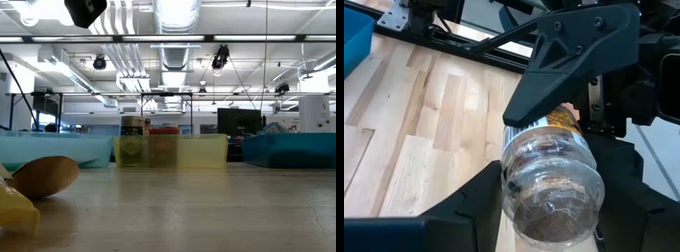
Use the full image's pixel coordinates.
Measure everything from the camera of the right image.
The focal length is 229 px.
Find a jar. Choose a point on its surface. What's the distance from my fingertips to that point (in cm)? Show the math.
Where the fingertips would meet: at (545, 169), depth ≈ 11.0 cm
Jar: at (552, 187), depth ≈ 7.4 cm
Ahead = object depth − fingertip depth = 7.4 − 11.0 = -3.6 cm
Right of the fingertips ≈ -0.1 cm
Down from the fingertips ≈ 0.0 cm
Total distance = √(ahead² + right² + down²) = √((-3.6)² + (-0.1)² + 0.0²) = 3.6 cm
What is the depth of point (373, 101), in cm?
38.8
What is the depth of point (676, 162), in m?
2.184
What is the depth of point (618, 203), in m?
0.074
